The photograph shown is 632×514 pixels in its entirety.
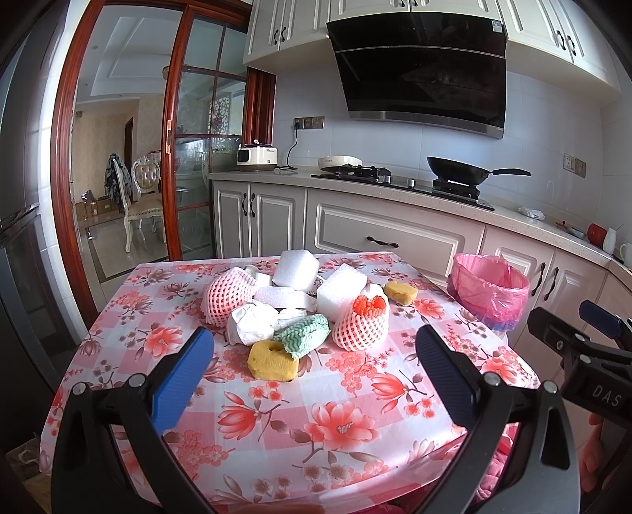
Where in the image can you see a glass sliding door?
[190, 158]

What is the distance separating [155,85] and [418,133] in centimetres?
490.0

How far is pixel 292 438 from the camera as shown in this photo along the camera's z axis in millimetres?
221

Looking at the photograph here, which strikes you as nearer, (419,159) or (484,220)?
(484,220)

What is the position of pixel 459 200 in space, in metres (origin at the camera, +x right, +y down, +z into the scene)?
(0.523, -0.215, 0.748)

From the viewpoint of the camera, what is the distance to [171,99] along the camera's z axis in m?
1.051

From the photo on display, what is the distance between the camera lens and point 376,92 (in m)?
1.059

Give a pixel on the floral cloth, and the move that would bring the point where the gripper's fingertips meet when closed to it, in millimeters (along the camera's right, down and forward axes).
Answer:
[336,427], offset (26, 162, 106)

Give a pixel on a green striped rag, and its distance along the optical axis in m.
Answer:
[306,336], 0.318 m

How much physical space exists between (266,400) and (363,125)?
1.507 metres

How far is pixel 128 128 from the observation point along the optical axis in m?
3.600

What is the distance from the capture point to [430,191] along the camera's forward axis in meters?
0.840

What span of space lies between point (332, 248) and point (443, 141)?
0.874m

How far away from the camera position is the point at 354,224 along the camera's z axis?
0.960m

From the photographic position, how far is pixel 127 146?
12.305 ft

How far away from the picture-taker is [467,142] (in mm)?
1014

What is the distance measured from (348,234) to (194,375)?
0.935 meters

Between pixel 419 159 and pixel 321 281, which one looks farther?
pixel 419 159

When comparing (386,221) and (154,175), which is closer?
(386,221)

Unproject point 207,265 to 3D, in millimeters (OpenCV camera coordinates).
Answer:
(-288, 16, 611)
